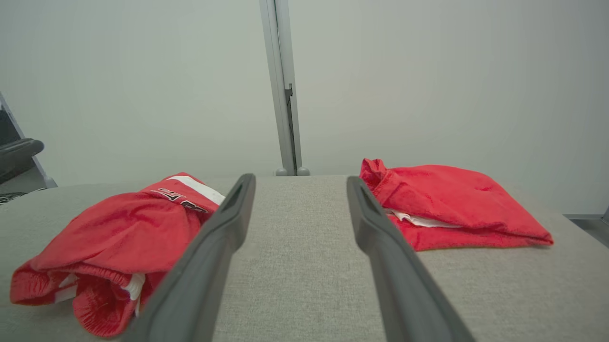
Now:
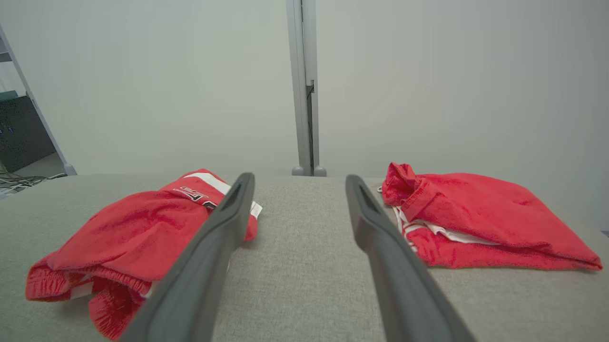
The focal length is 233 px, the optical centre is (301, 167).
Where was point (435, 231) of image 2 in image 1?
[400, 217]
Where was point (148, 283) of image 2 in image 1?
[128, 275]
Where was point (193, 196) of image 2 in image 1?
[171, 197]
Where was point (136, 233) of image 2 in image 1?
[116, 232]
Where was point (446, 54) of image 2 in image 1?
[415, 55]
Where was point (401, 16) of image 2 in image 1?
[370, 20]
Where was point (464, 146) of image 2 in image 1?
[437, 141]
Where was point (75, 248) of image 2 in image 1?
[58, 248]
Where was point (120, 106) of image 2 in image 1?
[100, 116]
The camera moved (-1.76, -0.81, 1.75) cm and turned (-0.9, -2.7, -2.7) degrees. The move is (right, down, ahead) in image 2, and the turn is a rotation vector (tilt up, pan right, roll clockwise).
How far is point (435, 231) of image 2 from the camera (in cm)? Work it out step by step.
Match in image 1: (400, 217)
Lens distortion: small
Without the rotation = (400, 217) rotated by (0.9, 2.7, 2.7) degrees = (410, 219)
Disparity in x = 410 − 435 = -25 px
Pixels from centre = 410 − 301 = 109 px
Depth = (focal length × move right − pixels from centre × move ahead) / disparity = (233 × (-1.76) − 109 × 1.75) / (-25) = (-410.08 − 190.75) / (-25) = -600.83 / (-25) = 24.0 cm
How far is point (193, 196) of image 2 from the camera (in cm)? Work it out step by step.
Match in image 1: (171, 197)
Lens distortion: small
Without the rotation = (171, 197) rotated by (0.9, 2.7, 2.7) degrees = (184, 187)
Disparity in x = 184 − 193 = -9 px, too small to triangulate
Depth ≈ 21.8 cm
